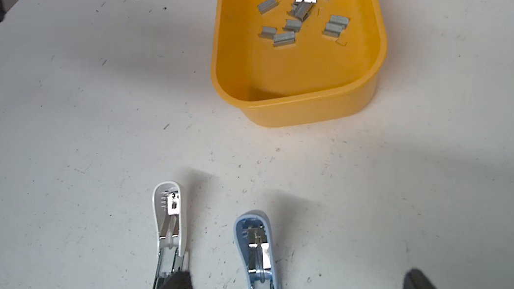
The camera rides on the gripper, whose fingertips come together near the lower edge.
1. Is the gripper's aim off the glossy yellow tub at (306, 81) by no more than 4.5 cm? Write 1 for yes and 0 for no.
0
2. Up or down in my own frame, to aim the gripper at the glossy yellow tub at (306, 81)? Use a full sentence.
In gripper coordinates, pointing straight at the glossy yellow tub at (306, 81) requires the gripper to move down.
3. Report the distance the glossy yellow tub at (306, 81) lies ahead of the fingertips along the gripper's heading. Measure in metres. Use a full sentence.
In the pointing direction, the distance still to close between the jaws and the glossy yellow tub at (306, 81) is 0.267 m.
